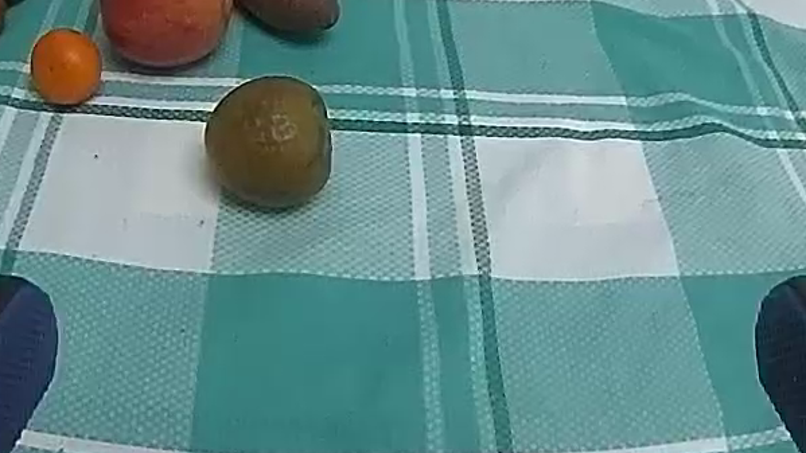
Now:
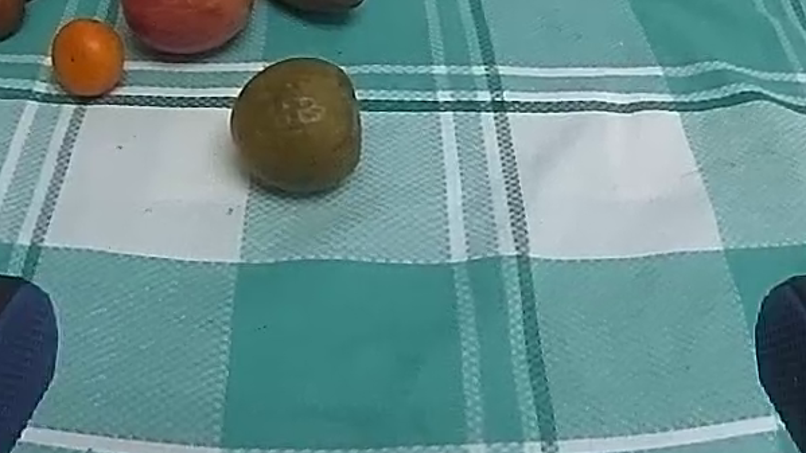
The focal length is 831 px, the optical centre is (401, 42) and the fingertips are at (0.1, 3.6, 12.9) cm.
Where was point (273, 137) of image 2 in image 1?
[246, 152]
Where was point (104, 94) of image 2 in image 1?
[81, 104]
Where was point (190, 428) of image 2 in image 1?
[160, 432]
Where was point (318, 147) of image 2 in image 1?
[289, 164]
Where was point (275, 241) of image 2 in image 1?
[245, 254]
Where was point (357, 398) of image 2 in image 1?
[322, 408]
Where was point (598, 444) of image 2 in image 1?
out of view
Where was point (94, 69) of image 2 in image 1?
[73, 78]
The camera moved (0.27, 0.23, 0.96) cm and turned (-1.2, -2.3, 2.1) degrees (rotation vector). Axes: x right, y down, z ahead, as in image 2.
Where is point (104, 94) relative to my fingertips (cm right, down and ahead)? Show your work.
Same point in image 1: (81, 104)
Lens distortion: too large to triangulate
Depth ≈ 33.9 cm
Right of the camera ≈ -12.7 cm
Down from the camera ≈ 2.3 cm
From the fingertips = (right, down, depth) - fingertips = (-12.7, 2.3, 33.9) - (0.1, 3.6, 12.9) = (-12.8, -1.3, 21.0) cm
Would the fingertips close on that exact spot? no
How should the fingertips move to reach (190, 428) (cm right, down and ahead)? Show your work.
Same point in image 1: (160, 432)
Lens distortion: too large to triangulate
Depth ≈ 22.9 cm
Right of the camera ≈ -6.5 cm
Down from the camera ≈ 11.8 cm
From the fingertips = (right, down, depth) - fingertips = (-6.5, 11.8, 22.9) - (0.1, 3.6, 12.9) = (-6.6, 8.2, 10.0) cm
Would the fingertips close on that exact spot? no
